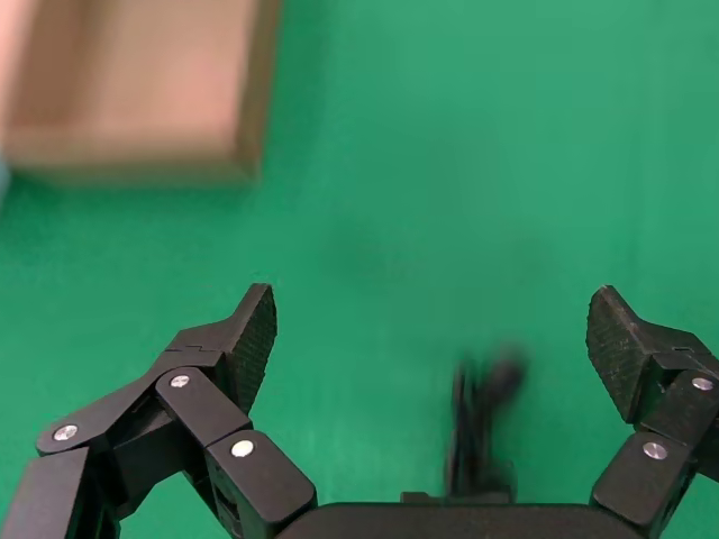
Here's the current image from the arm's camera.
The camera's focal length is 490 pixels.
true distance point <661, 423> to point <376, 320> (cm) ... 24
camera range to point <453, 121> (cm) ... 33
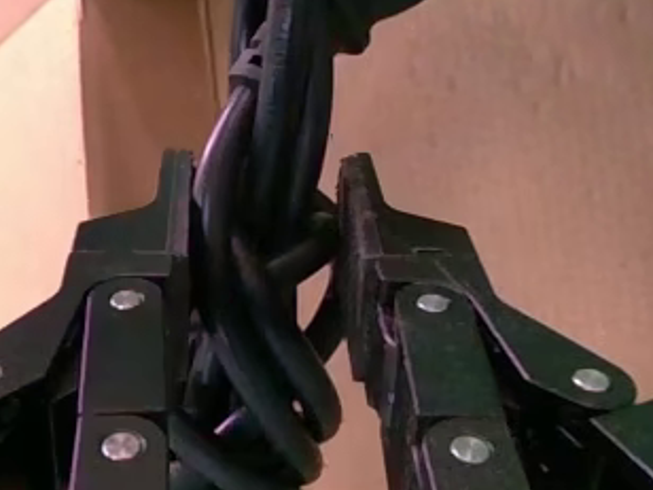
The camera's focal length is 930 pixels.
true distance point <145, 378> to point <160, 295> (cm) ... 2
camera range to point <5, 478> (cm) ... 11
